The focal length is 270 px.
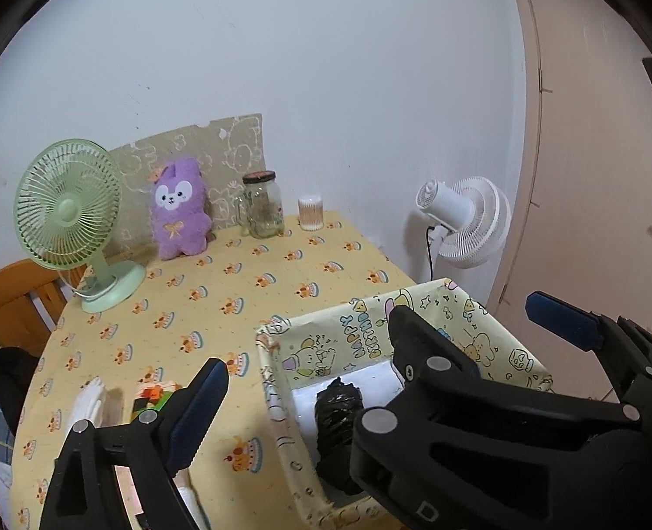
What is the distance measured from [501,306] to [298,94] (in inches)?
50.24

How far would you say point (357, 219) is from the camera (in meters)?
0.782

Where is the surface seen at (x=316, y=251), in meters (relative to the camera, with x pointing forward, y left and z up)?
(0.512, 0.018, 0.026)

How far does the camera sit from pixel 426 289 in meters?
0.244

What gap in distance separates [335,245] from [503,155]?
0.883 metres

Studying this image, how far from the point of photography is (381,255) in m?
0.492

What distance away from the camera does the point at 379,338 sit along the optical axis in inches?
9.63

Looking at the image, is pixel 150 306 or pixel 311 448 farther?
pixel 150 306

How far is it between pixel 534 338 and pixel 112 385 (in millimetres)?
1451

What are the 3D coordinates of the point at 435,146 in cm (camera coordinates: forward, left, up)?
(75.3, -34.7, 38.5)

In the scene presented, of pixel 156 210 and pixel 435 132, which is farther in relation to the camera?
pixel 435 132

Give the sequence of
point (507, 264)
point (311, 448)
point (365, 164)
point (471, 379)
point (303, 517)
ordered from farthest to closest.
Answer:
1. point (507, 264)
2. point (365, 164)
3. point (311, 448)
4. point (303, 517)
5. point (471, 379)

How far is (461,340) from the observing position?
229 millimetres

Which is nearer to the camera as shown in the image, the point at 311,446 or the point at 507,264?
the point at 311,446

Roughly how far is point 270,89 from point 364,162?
0.322 m

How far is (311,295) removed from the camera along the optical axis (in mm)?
394

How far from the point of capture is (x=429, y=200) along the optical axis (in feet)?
2.142

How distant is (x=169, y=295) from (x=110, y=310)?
13.4 cm

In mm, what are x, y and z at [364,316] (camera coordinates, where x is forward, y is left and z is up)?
(228, -34, -44)

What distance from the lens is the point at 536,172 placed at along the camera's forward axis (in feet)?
2.642

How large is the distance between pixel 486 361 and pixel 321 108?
2.101 feet

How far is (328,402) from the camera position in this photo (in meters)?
0.206

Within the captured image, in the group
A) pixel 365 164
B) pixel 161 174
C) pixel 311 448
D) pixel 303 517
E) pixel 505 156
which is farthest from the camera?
pixel 505 156
